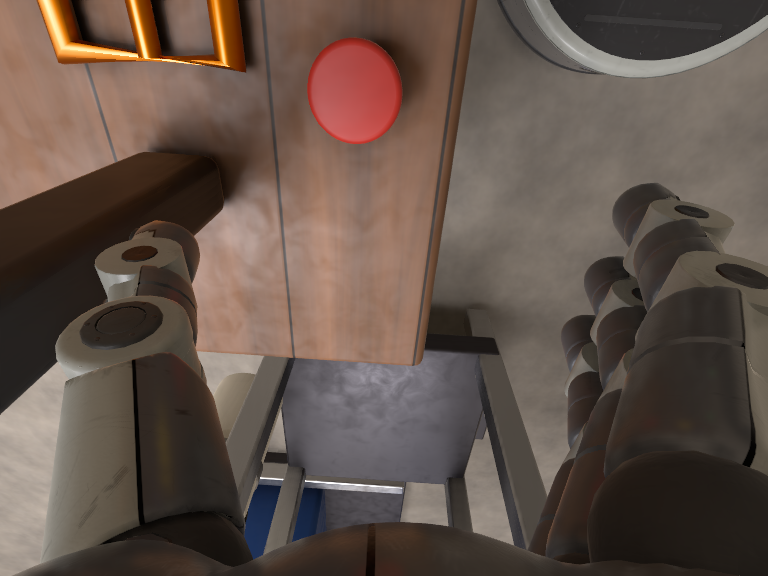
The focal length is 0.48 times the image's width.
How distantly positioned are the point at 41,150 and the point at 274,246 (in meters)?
0.178

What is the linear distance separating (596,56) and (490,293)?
2.440ft

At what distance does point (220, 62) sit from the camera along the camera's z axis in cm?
23.1

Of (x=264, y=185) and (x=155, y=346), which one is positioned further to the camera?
(x=264, y=185)

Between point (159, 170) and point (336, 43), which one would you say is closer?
point (336, 43)

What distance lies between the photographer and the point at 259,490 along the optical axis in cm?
175.0

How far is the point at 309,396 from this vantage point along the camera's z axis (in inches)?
47.17

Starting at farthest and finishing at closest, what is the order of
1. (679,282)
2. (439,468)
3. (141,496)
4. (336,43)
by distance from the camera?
(439,468) > (336,43) > (679,282) > (141,496)

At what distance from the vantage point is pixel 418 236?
0.308 metres

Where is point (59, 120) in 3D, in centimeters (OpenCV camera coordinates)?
(-22.9, -11.8, 27.0)

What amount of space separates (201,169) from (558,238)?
114.5cm

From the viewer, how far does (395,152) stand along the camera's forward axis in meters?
0.274

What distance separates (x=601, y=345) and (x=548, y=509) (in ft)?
0.172

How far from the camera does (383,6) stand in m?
0.229

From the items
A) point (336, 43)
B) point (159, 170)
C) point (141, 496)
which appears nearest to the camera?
point (141, 496)

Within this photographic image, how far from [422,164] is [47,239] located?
0.710 feet

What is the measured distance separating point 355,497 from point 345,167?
1971 millimetres

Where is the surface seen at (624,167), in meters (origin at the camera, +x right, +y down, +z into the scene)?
(0.670, -0.336, 1.066)

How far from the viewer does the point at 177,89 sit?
0.843 ft

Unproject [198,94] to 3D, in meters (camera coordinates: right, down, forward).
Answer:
(-0.125, -0.131, 0.258)

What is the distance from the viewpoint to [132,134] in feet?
0.897

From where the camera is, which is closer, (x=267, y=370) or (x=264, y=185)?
(x=264, y=185)

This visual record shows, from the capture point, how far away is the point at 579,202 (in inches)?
44.23
